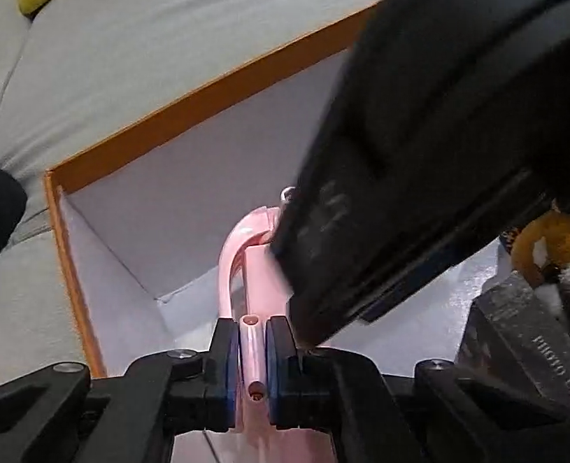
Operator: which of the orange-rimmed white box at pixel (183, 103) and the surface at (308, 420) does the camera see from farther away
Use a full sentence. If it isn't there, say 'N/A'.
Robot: From the camera's viewpoint, the farther of the orange-rimmed white box at pixel (183, 103) and the surface at (308, 420) is the orange-rimmed white box at pixel (183, 103).
